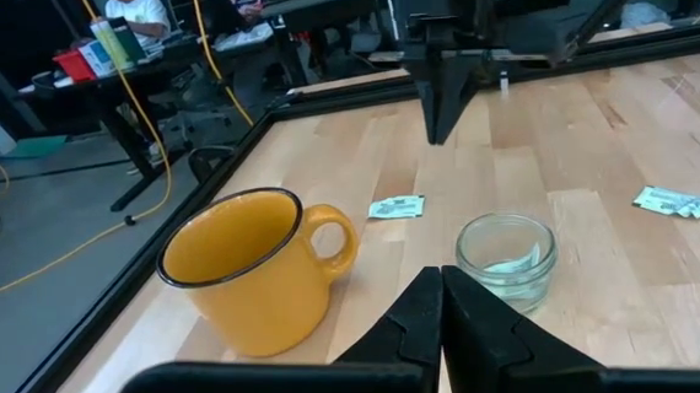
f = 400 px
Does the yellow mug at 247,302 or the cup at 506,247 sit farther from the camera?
The cup is more distant.
